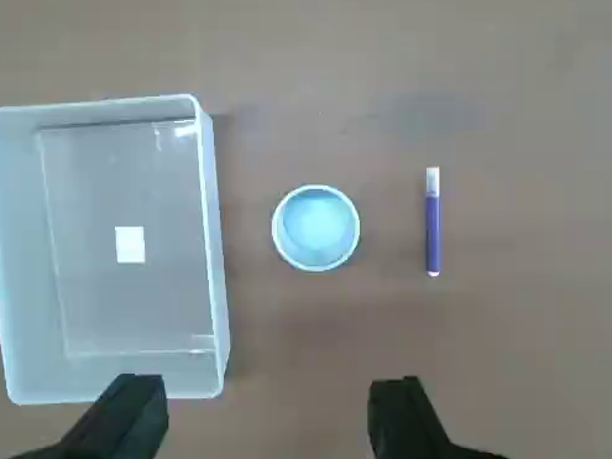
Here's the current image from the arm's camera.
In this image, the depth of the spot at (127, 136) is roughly 22.7 inches.
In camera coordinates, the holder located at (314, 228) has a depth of 23.1 inches.
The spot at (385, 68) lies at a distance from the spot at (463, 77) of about 3.6 inches.
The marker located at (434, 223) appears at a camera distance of 22.8 inches.
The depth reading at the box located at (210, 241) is 20.8 inches.
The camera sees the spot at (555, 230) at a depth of 23.0 inches.
